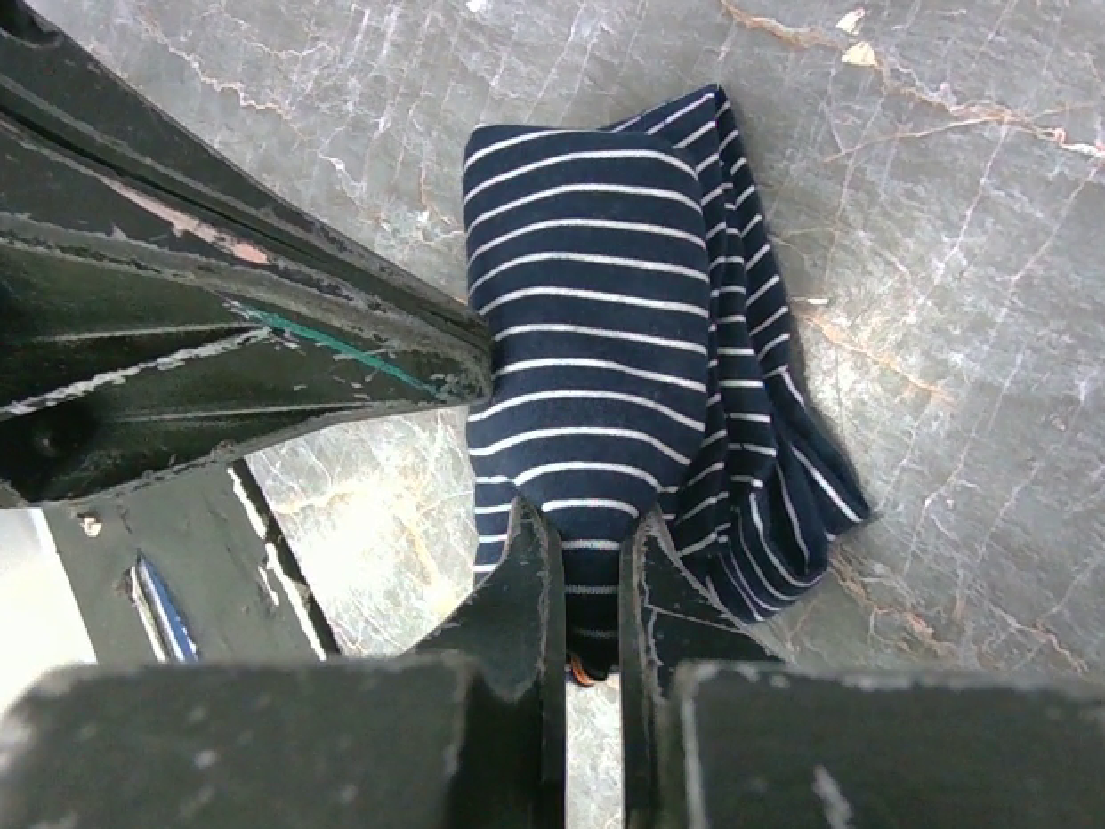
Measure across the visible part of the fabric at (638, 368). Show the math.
Real size: about 6.9 cm
Edge pixels: (468, 427), (789, 316)
Size in pixels = sqrt((789 - 468)^2 + (427 - 316)^2) = 340 px
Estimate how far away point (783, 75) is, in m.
0.160
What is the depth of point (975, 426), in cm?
13.9
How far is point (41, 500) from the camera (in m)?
0.128
